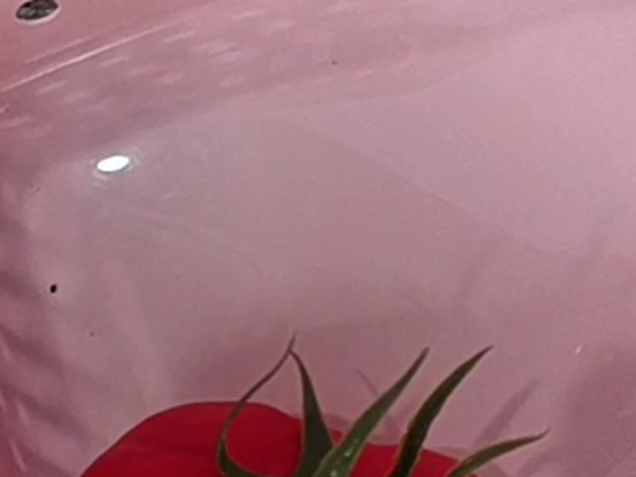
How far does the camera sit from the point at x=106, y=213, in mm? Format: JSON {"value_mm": 133}
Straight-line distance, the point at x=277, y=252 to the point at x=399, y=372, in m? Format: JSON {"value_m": 0.034}
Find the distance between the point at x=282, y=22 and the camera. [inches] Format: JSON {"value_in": 5.3}
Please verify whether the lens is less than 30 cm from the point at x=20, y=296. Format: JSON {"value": true}
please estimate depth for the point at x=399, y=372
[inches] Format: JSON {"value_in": 5.1}
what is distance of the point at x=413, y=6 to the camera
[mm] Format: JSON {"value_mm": 134}
